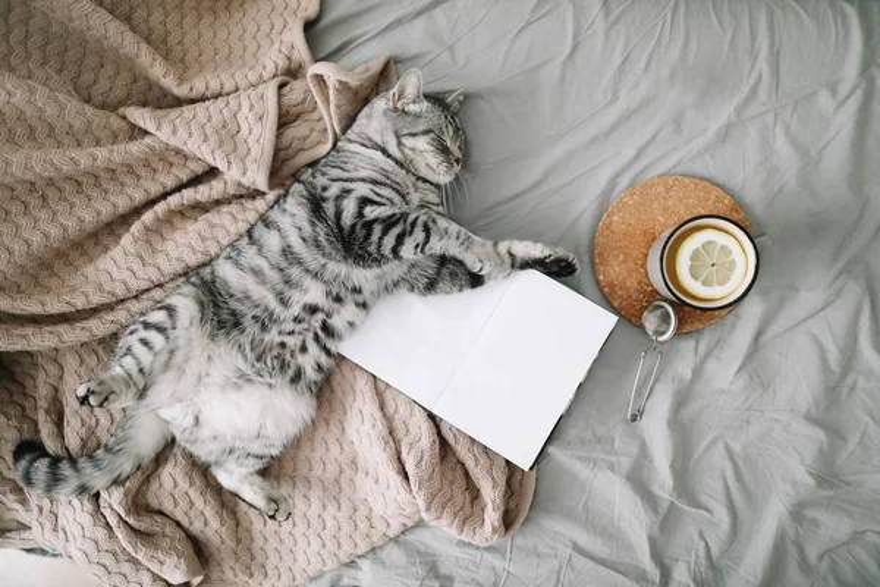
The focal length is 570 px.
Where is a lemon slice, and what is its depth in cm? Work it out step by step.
Position in the image: (710, 264)
Opposite edges: (675, 264), (747, 264)
Apparent size = 747 − 675 = 72 px
Actual size ≈ 7.2 cm
Depth = focal length × actual size / apparent size = 570 × 7.2 / 72 = 57.0 cm
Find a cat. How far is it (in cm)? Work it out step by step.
Position in the image: (288, 307)
Opposite edges: (37, 492), (464, 148)
Apparent size = √((464 − 37)² + (492 − 148)²) = 548 px
Actual size ≈ 60.7 cm
Depth = focal length × actual size / apparent size = 570 × 60.7 / 548 = 63.1 cm
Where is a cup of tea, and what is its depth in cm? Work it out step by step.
Position in the image: (704, 263)
Opposite edges: (649, 267), (759, 260)
Apparent size = √((759 − 649)² + (267 − 260)²) = 110 px
Actual size ≈ 11.0 cm
Depth = focal length × actual size / apparent size = 570 × 11.0 / 110 = 57.0 cm
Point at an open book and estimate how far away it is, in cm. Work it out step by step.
Position in the image: (487, 355)
Opposite edges: (341, 349), (590, 361)
Apparent size = √((590 − 341)² + (361 − 349)²) = 249 px
Actual size ≈ 27.3 cm
Depth = focal length × actual size / apparent size = 570 × 27.3 / 249 = 62.5 cm
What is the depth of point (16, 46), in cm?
59.7
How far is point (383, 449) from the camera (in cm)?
61.9
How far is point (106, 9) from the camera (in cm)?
63.6
